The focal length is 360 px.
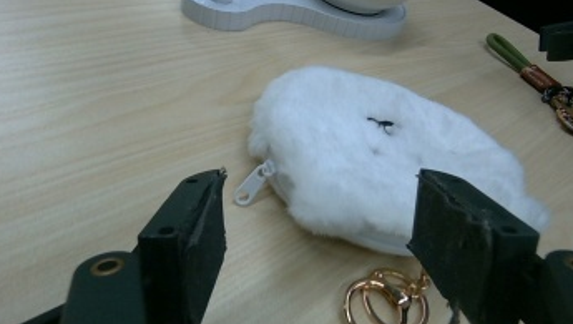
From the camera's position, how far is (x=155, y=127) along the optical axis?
189 millimetres

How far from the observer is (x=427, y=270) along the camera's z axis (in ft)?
0.305

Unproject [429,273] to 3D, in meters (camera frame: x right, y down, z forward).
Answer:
(0.037, 0.029, 0.091)

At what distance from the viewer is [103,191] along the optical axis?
0.155 m

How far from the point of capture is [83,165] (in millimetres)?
161

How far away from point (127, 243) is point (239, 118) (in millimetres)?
98

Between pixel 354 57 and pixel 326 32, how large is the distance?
0.133 ft

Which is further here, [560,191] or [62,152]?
[560,191]

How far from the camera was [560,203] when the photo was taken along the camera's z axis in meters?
0.238

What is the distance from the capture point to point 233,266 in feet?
0.480

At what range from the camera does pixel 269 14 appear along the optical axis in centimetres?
30.7

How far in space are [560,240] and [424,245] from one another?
0.176m

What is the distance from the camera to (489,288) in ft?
0.229

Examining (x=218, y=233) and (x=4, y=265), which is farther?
(x=4, y=265)

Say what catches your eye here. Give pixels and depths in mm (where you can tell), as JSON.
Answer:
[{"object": "pouch", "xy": [379, 165], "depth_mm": 172}, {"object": "gold key rings", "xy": [387, 303]}]

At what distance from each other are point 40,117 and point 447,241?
185 millimetres

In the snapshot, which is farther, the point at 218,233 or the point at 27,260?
the point at 27,260

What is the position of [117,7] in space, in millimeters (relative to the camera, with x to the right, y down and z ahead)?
(-122, -112, 263)
